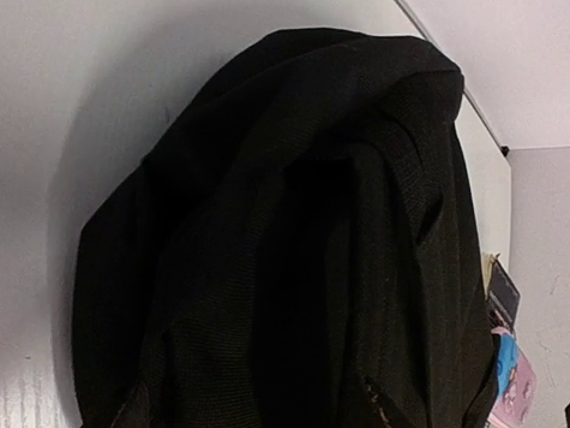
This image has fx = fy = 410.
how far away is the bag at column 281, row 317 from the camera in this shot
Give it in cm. 10.7 cm
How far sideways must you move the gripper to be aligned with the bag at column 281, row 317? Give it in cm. 0.7 cm right
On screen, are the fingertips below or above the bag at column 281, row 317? below
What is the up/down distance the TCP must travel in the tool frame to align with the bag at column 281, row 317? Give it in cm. 0.9 cm up
